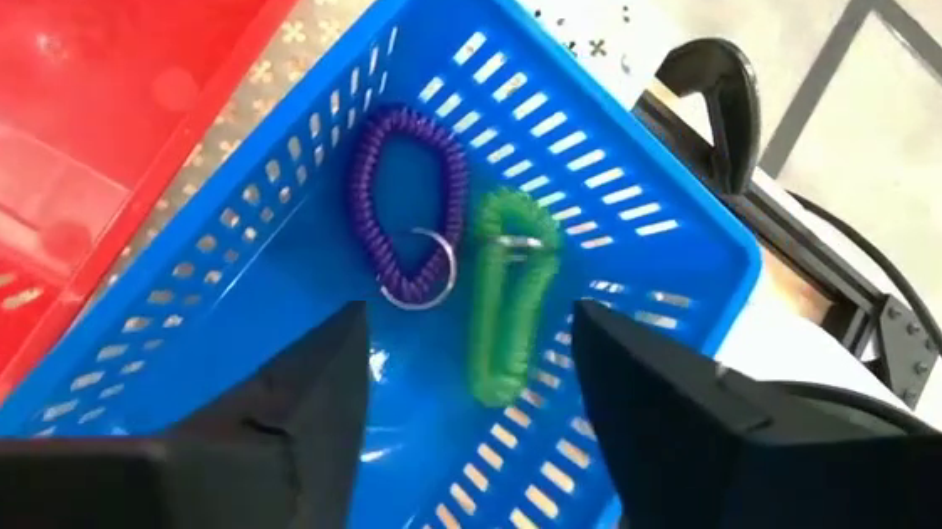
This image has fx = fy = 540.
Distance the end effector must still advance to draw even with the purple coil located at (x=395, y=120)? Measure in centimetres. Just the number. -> 6.0
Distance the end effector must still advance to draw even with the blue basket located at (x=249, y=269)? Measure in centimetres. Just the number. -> 3.9
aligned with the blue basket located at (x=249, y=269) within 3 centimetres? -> No.
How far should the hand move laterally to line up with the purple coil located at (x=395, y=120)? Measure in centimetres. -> left 2.1
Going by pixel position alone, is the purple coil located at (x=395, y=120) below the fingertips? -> No.
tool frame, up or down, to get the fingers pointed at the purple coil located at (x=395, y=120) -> up
